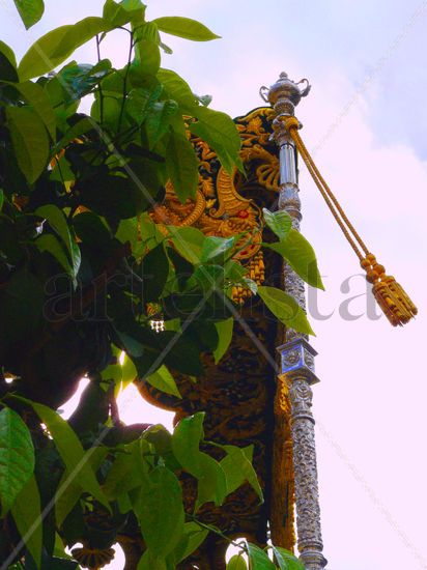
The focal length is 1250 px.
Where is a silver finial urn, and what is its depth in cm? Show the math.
Position in the image: (285, 94)
Endpoints: (264, 101), (310, 86)
Span in the image = √((310 - 264)² + (101 - 86)²) = 48 px
Physical span ≈ 16.0 cm
Distance = focal length × physical span / span in the image = 1250 × 16.0 / 48 = 416.7 cm
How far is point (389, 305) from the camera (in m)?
3.56
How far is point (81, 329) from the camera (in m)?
2.28
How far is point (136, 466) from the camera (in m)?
2.18
